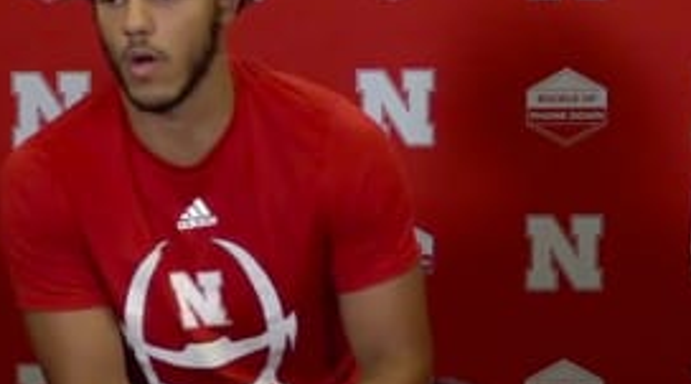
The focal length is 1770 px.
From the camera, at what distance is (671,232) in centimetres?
336

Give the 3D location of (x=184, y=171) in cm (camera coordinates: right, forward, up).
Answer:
(-22, 244, 3)

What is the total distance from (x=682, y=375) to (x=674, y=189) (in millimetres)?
358

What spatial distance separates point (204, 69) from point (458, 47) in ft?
3.14

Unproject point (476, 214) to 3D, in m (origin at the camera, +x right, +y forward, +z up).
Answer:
(0.25, 3.35, -0.04)

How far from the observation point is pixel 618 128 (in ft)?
11.0

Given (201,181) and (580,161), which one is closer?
(201,181)

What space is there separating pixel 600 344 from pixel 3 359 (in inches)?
44.9

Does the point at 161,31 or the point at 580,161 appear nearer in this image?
the point at 161,31

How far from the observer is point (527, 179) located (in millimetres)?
3346

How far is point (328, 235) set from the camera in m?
2.47

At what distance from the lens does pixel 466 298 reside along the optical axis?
3370 millimetres

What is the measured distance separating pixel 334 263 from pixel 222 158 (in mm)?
213

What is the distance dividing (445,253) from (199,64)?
1042mm

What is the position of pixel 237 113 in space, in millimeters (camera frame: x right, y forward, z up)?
(-153, 2501, 112)

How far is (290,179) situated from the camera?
2.45m

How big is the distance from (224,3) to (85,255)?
1.42 ft

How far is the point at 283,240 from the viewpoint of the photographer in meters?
2.43

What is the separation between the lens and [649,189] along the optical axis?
336 cm

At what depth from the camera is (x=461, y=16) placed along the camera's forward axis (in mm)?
3309

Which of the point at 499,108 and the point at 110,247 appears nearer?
the point at 110,247
